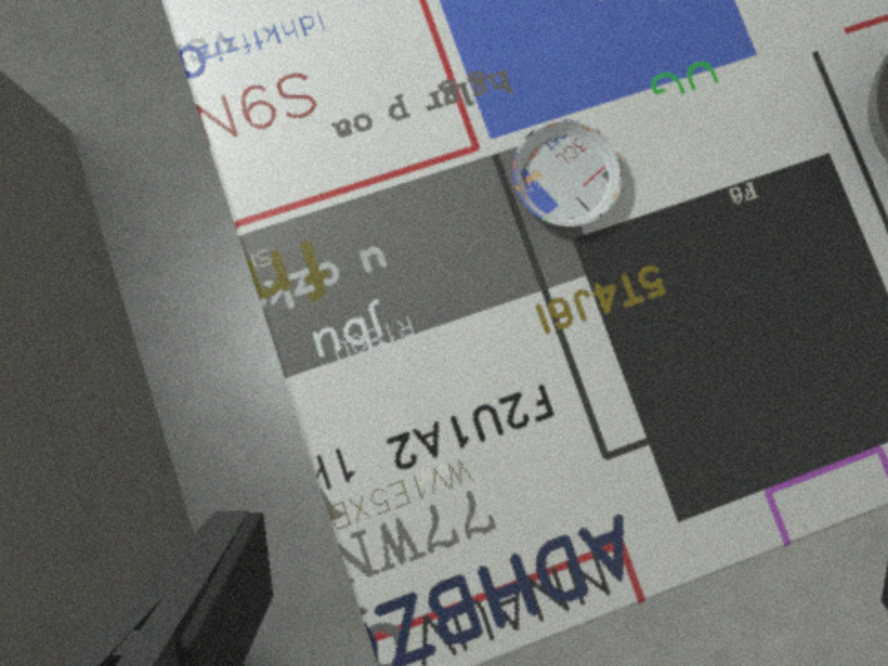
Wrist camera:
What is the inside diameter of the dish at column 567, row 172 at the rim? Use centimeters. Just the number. 5
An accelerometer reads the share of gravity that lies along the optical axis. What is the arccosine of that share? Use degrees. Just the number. 7
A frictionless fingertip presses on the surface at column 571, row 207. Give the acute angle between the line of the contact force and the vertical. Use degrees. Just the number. 1
